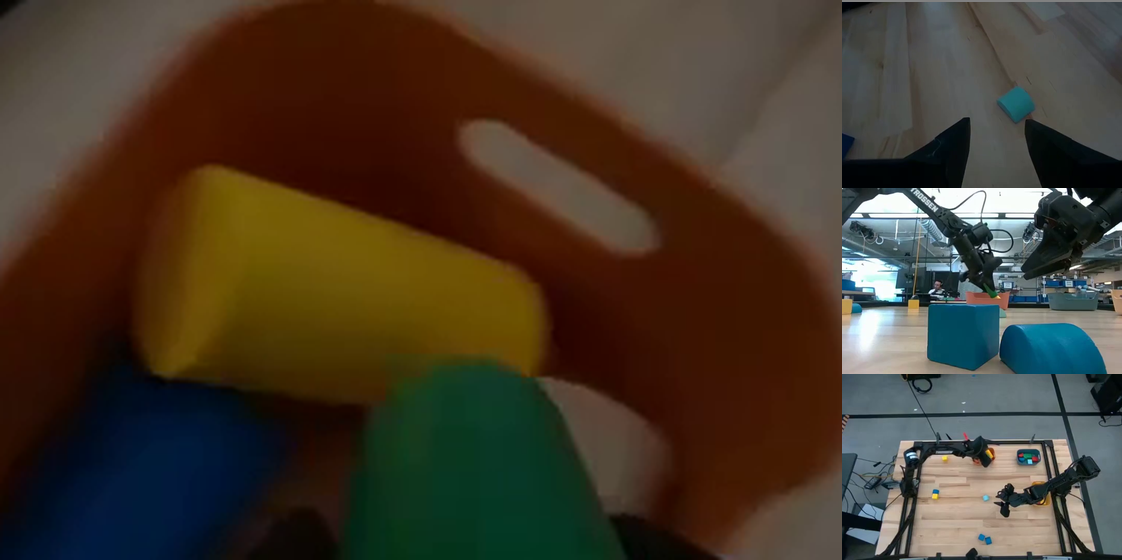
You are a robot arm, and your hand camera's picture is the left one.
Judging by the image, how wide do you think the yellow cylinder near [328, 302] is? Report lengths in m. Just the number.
0.03
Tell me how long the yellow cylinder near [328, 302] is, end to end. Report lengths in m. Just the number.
0.06
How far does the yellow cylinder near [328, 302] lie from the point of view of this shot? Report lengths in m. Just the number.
0.13
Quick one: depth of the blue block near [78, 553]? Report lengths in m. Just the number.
0.13
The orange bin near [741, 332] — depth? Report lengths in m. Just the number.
0.14
